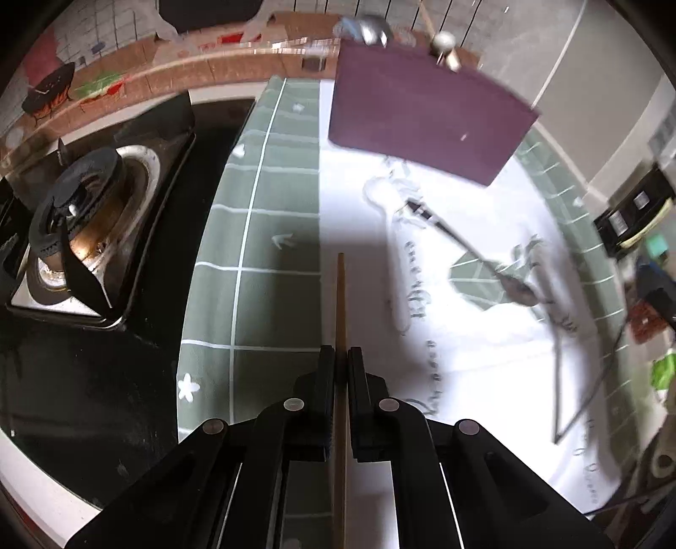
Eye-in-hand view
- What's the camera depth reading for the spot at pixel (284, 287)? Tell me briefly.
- Depth: 15.1 cm.
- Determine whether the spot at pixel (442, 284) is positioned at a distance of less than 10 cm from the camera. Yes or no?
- No.
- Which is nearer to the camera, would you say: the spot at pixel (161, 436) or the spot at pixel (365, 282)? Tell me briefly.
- Looks like the spot at pixel (161, 436).
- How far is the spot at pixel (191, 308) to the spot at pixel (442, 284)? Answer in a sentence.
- I get 16.1 cm.
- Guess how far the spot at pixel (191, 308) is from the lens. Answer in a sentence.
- It's 13.0 cm away.
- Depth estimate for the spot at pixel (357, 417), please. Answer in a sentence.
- The depth is 7.4 cm.
